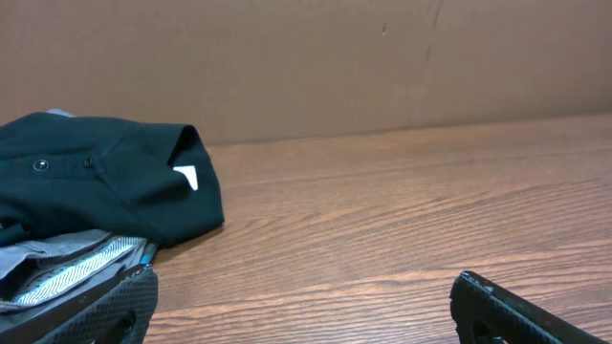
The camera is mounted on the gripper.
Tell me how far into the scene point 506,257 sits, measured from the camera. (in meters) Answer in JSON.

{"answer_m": 0.340}

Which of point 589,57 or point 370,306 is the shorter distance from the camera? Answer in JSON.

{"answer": "point 370,306"}

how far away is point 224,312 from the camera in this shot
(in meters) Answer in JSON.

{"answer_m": 0.281}

